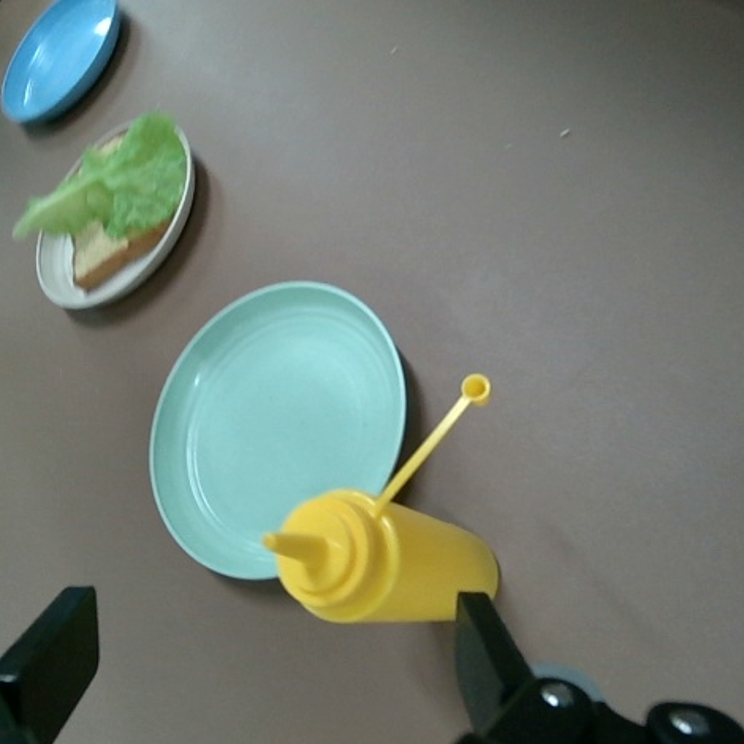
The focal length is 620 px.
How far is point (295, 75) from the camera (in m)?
0.540
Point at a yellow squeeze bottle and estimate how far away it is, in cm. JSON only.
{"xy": [358, 556], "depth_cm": 20.7}
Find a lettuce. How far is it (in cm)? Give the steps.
Pixel: (125, 189)
Edge pixels: (48, 232), (182, 150)
Size in pixels = sqrt((182 - 48)**2 + (232 - 150)**2) = 157 px
True size ~ 14.5 cm
Depth = focal length * true size / size in pixels = 620 * 14.5 / 157 = 57.3 cm
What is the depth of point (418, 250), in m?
0.415
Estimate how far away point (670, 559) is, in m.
0.287
